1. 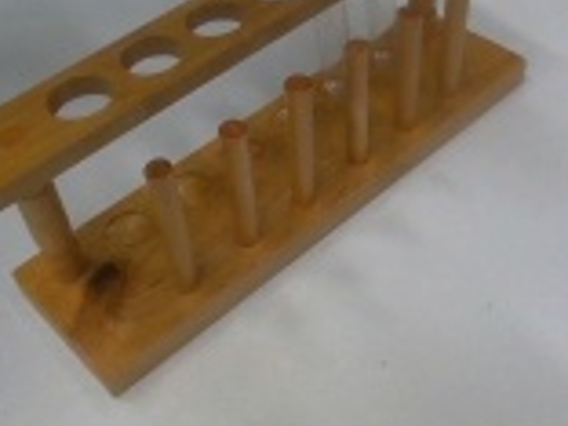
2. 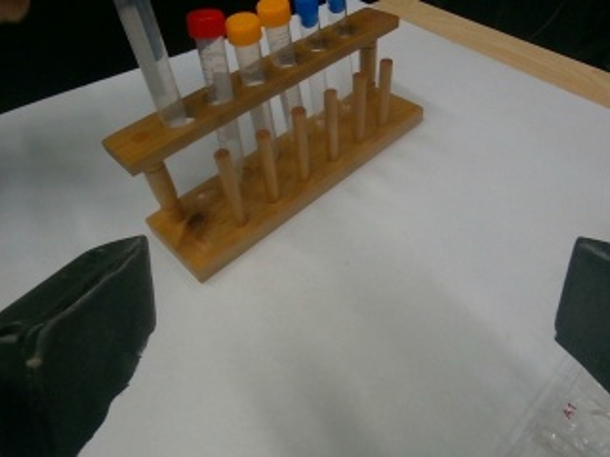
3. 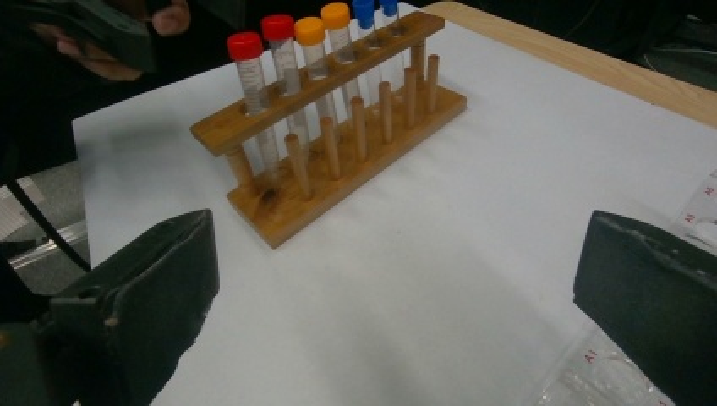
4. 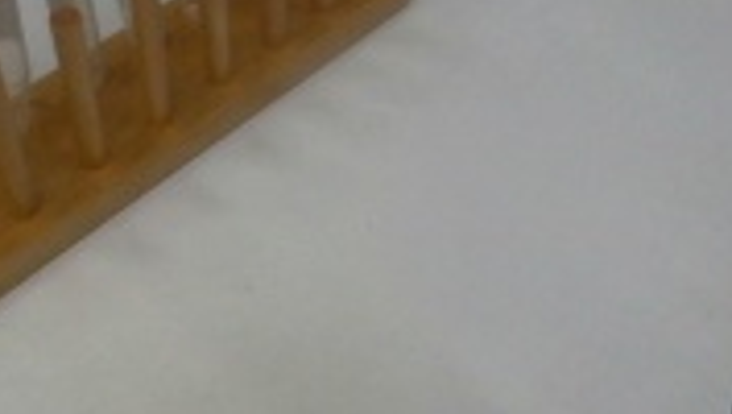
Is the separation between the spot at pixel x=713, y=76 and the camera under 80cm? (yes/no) Yes
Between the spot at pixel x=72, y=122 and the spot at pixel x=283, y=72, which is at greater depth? The spot at pixel x=283, y=72
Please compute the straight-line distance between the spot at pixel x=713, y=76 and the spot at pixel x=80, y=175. About 23.3cm
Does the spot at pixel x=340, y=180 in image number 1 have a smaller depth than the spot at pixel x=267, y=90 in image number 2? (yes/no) No
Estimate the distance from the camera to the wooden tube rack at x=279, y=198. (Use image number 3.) About 29.5cm
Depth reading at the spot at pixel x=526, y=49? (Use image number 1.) About 39.9cm
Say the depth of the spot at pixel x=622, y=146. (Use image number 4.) About 33.2cm
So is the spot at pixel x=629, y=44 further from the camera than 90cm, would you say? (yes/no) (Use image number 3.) Yes
